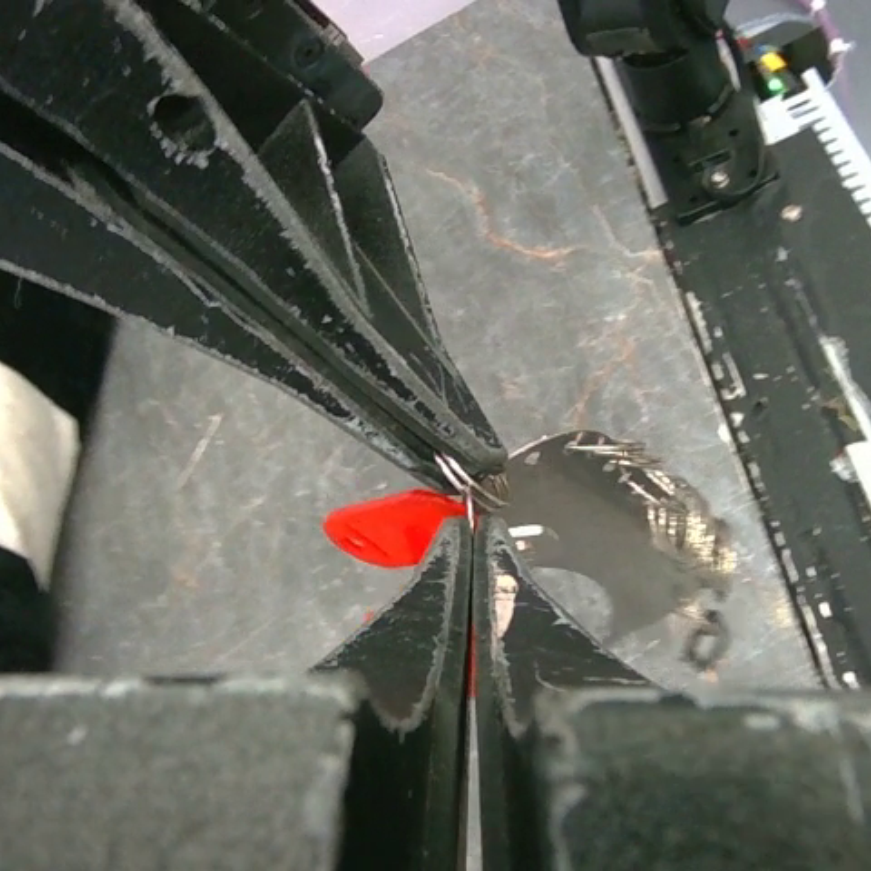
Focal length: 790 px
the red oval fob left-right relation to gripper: left
